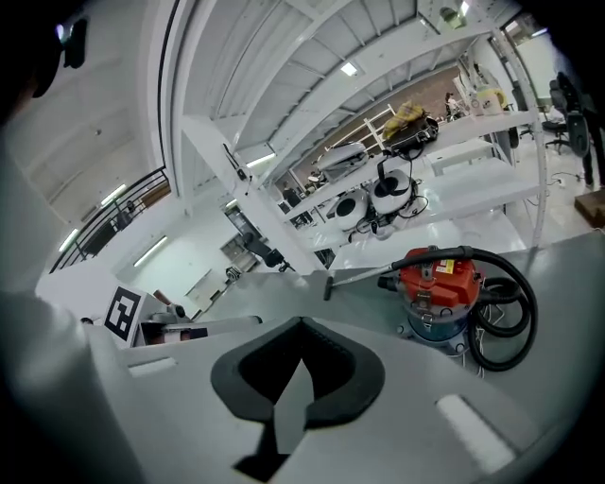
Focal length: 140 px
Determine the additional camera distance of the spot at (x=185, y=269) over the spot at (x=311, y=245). approx. 5.5 ft
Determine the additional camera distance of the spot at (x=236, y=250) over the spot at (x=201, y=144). approx. 9.8 ft
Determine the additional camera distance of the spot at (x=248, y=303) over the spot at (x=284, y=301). approx. 1.8 ft
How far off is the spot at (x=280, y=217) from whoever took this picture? approx. 4.8 ft
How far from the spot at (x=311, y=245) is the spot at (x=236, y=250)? approx. 10.9 ft
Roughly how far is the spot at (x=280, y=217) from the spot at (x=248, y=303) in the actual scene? approx. 5.1 ft
